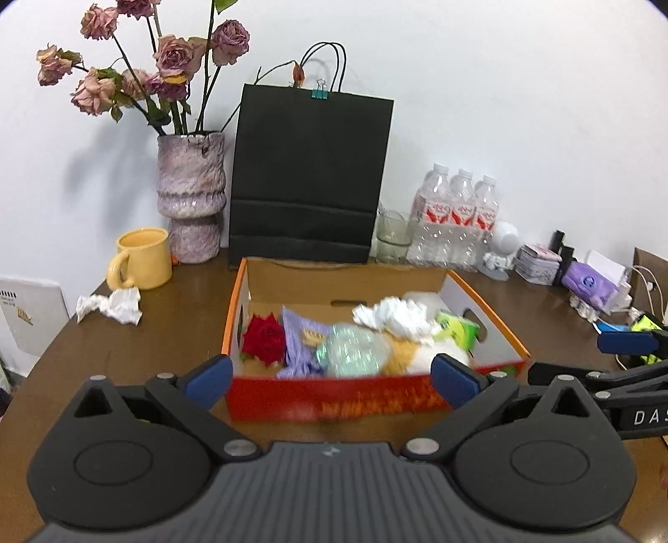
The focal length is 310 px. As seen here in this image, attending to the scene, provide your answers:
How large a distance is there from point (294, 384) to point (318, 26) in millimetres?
621

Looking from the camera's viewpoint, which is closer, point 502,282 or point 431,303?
point 431,303

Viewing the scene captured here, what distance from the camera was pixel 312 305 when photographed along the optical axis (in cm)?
48.2

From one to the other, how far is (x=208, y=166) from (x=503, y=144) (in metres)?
0.637

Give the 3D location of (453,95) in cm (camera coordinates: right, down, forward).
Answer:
(25.8, -39.5, 54.7)

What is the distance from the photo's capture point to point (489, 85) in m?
0.533

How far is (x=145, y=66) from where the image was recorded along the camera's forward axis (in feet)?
1.460

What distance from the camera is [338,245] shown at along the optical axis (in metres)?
0.563

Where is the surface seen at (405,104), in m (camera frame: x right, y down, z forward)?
(0.150, -0.361, 0.556)

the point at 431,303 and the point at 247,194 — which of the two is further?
the point at 247,194

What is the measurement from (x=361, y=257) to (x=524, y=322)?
34.4 cm

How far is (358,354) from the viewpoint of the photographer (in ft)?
0.921

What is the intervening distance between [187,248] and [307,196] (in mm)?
245

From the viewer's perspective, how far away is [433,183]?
0.608 m

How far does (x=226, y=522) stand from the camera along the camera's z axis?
0.121ft

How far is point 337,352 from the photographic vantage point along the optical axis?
28.3 centimetres

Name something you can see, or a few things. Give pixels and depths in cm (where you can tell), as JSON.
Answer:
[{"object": "box", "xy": [484, 301]}, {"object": "yellow mug", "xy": [144, 258], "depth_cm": 43.4}]

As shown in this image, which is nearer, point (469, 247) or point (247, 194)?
point (247, 194)
